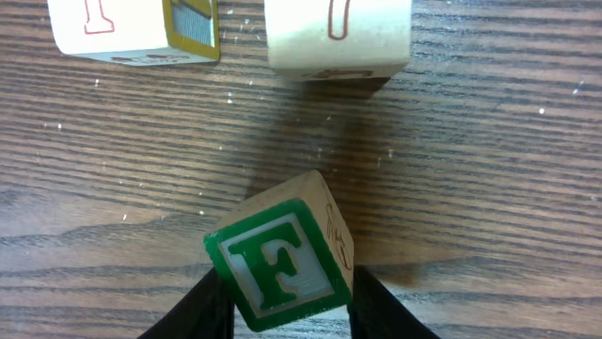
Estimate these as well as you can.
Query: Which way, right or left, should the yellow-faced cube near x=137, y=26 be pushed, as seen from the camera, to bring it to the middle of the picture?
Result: right
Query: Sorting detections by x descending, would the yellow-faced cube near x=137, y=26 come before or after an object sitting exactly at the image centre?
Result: after
